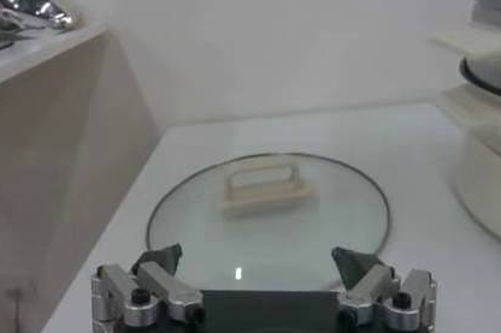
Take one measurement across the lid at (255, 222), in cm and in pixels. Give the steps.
Actual size ≈ 27.7 cm
Edge pixels: (149, 222), (389, 222)
Size in pixels = 389 - 149 = 240 px
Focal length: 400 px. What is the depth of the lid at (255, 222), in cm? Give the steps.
Depth = focal length · actual size / size in pixels = 400 · 27.7 / 240 = 46.2 cm
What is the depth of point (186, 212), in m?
0.49
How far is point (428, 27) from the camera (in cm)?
64.2
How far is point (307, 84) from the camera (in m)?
0.70
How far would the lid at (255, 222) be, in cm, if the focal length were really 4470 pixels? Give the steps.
Depth = focal length · actual size / size in pixels = 4470 · 27.7 / 240 = 515.9 cm
